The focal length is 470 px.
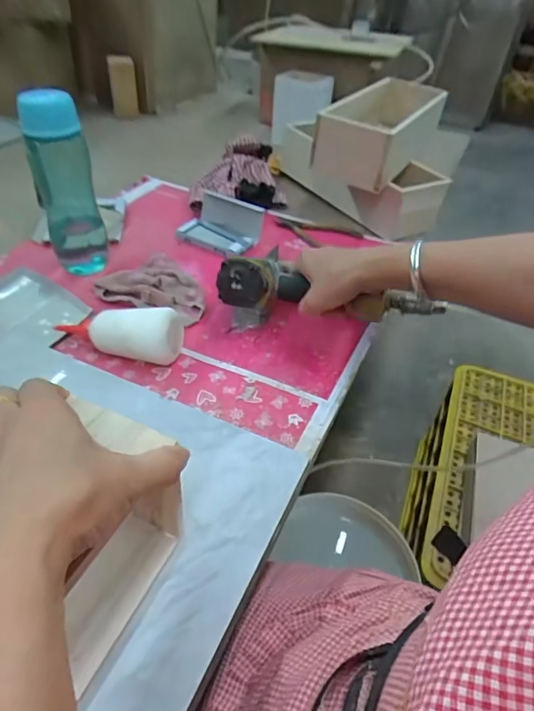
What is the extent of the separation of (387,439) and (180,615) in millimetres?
1127

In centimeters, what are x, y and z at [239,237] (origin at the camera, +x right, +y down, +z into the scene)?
(-4.6, -19.4, 77.0)

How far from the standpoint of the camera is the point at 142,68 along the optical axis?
130.8 cm

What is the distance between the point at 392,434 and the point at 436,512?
1.709ft

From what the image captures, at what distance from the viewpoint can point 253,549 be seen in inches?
15.02

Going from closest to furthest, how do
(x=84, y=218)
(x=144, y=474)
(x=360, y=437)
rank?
(x=144, y=474) → (x=84, y=218) → (x=360, y=437)

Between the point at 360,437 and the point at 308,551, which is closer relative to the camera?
the point at 308,551

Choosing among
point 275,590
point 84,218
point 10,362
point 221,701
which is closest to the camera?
point 221,701

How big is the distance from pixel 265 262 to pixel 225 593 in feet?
1.138

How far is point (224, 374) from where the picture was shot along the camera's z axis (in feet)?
1.789

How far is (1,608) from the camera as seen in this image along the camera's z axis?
166 mm

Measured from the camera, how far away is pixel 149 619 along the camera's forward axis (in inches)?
13.38

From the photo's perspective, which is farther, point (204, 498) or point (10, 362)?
point (10, 362)

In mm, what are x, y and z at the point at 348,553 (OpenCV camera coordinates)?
(130, 316, 745)

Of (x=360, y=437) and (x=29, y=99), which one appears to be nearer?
(x=29, y=99)

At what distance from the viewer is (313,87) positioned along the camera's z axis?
44.85 inches

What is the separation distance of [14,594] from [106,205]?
77.5 cm

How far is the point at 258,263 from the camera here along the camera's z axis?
0.539 meters

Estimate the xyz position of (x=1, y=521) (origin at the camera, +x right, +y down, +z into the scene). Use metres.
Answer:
(-0.108, 0.068, 0.191)

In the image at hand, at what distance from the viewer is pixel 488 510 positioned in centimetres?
72.4

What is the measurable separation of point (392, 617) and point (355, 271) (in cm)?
30.8

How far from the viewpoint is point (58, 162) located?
0.616 meters

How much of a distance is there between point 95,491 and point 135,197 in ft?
2.606
